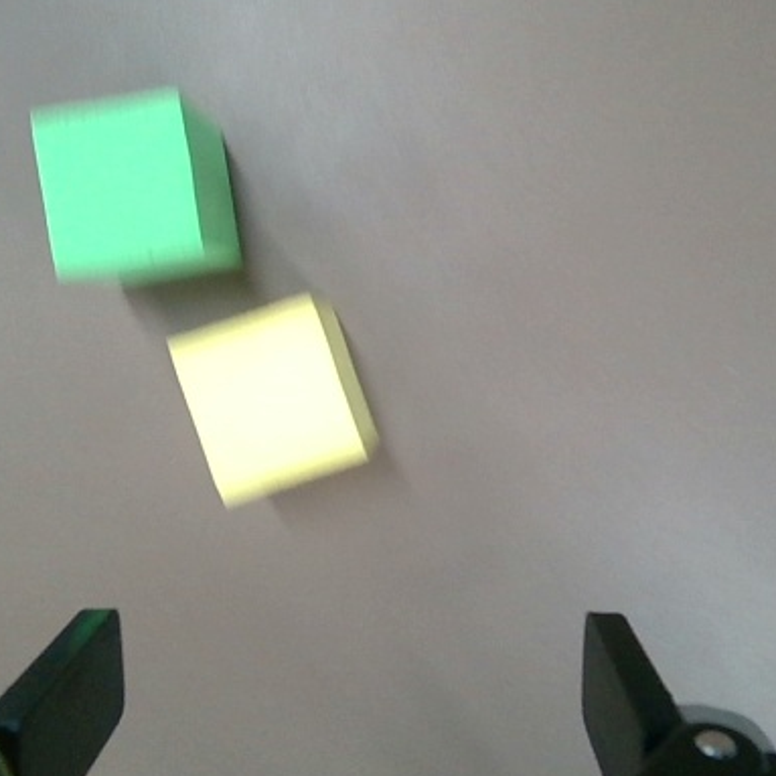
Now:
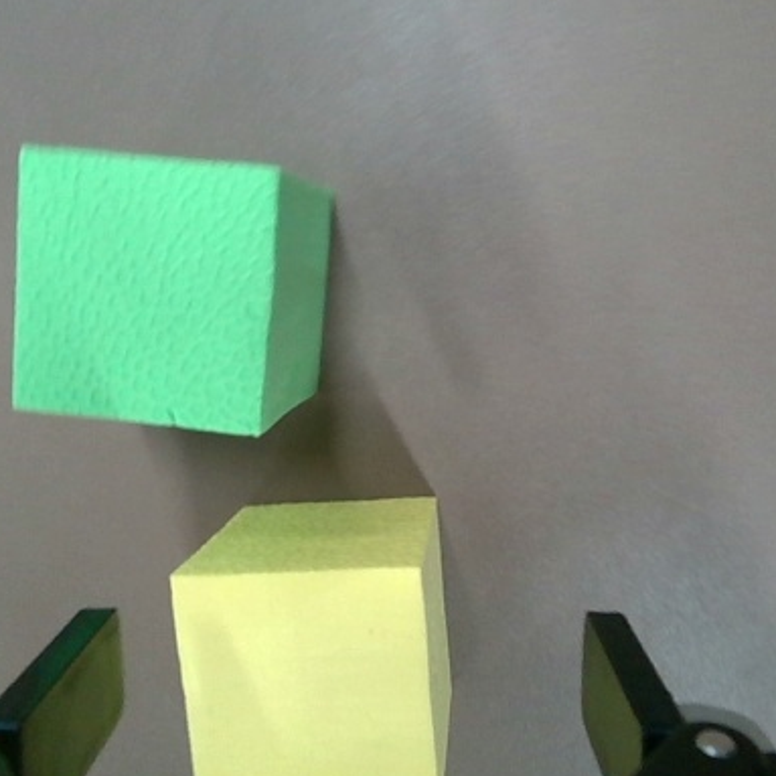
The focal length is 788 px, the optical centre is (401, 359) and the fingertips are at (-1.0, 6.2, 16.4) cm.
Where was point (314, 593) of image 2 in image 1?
[256, 330]
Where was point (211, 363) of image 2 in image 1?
[167, 218]
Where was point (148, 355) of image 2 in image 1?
[131, 220]
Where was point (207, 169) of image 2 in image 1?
[139, 110]
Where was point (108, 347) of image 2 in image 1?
[106, 222]
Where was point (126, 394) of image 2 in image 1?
[123, 245]
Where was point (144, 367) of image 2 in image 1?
[130, 227]
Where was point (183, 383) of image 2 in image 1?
[153, 233]
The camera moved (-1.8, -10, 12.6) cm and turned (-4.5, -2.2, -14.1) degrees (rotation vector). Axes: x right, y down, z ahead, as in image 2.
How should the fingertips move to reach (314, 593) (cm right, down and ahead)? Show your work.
Match in image 1: (256, 330)
Lens distortion: small
Without the rotation = (256, 330) rotated by (4.5, 2.2, 14.1) degrees = (305, 238)
Parallax in y = 238 - 593 = -355 px
Pixels from centre = 238 - 359 = -121 px
Depth = (focal length * move down - pixels from centre * move ahead) / parallax = (788 * (-10) - (-121) * 12.6) / (-355) = (-7880 - (-1524.6)) / (-355) = -6355.4 / (-355) = 17.9 cm
Right of the camera = (x - centre x) * depth / focal length = (314 - 401) * 17.9 / 788 = -2.0 cm
Down from the camera = (y - centre y) * depth / focal length = (593 - 359) * 17.9 / 788 = 5.3 cm
Offset = (right, down, depth) - fingertips = (-2.0, 5.3, 17.9) - (-1.0, 6.2, 16.4) = (-1.0, -0.9, 1.5) cm
Between the fingers? no
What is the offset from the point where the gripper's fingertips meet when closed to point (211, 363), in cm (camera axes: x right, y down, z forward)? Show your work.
Match in image 1: (167, 218)
Lens distortion: small
Without the rotation = (167, 218) rotated by (4.5, 2.2, 14.1) degrees = (244, 105)
Parallax in y = 105 - 363 = -258 px
Pixels from centre = 105 - 359 = -254 px
Depth = (focal length * move down - pixels from centre * move ahead) / parallax = (788 * (-10) - (-254) * 12.6) / (-258) = (-7880 - (-3200.4)) / (-258) = -4679.6 / (-258) = 18.1 cm
Right of the camera = (x - centre x) * depth / focal length = (211 - 401) * 18.1 / 788 = -4.4 cm
Down from the camera = (y - centre y) * depth / focal length = (363 - 359) * 18.1 / 788 = 0.1 cm
Offset = (right, down, depth) - fingertips = (-4.4, 0.1, 18.1) - (-1.0, 6.2, 16.4) = (-3.4, -6.1, 1.7) cm
Between the fingers? no
